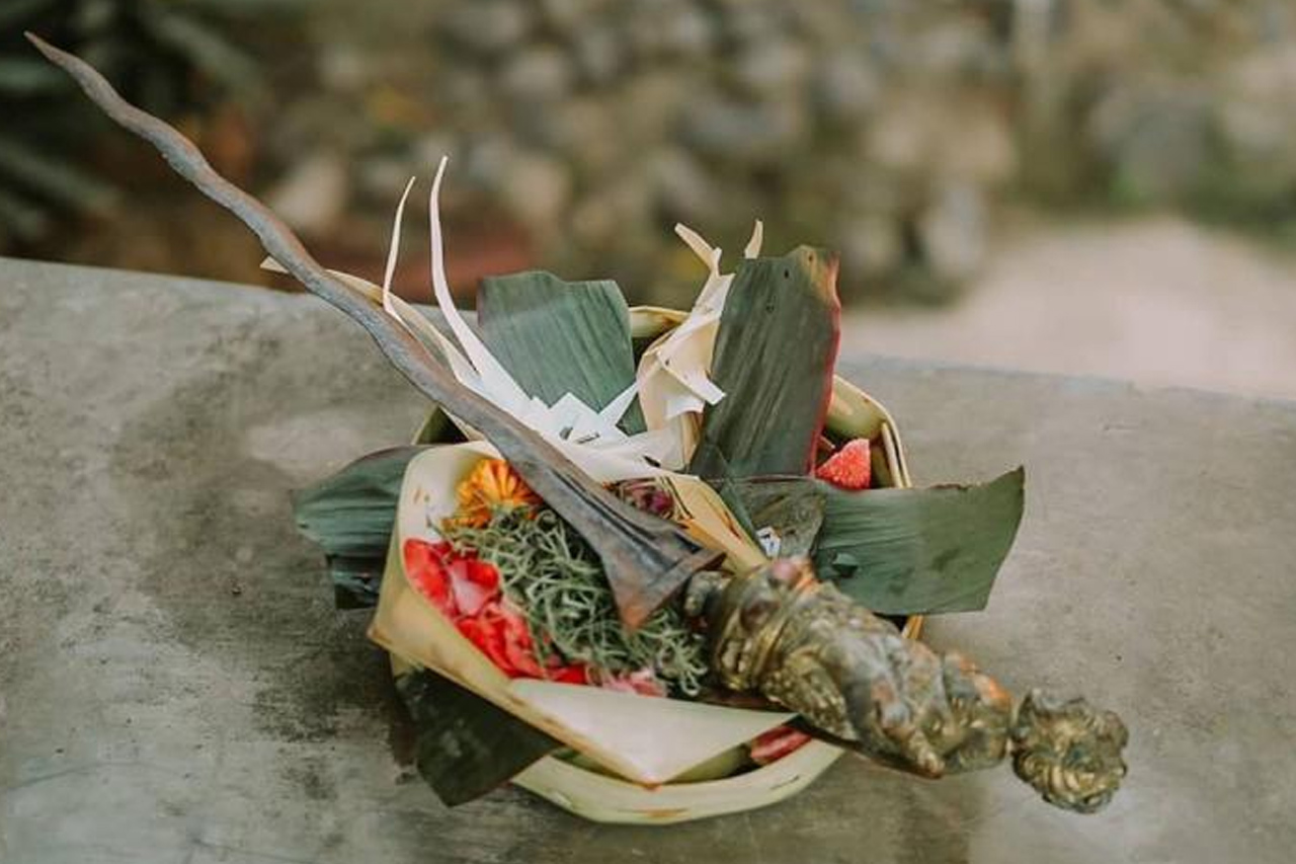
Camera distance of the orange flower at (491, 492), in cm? About 76.7 cm from the camera.
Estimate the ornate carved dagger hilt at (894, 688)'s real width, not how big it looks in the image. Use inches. It's about 1.3 in across.
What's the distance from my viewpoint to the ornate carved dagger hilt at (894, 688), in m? Somewhere near 0.703 m.
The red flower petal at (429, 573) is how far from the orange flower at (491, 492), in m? It comes to 0.040 m.
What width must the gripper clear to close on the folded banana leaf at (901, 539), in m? About 0.037 m.
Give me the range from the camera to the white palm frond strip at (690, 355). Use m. The camera is 0.822 m from the white palm frond strip at (690, 355).
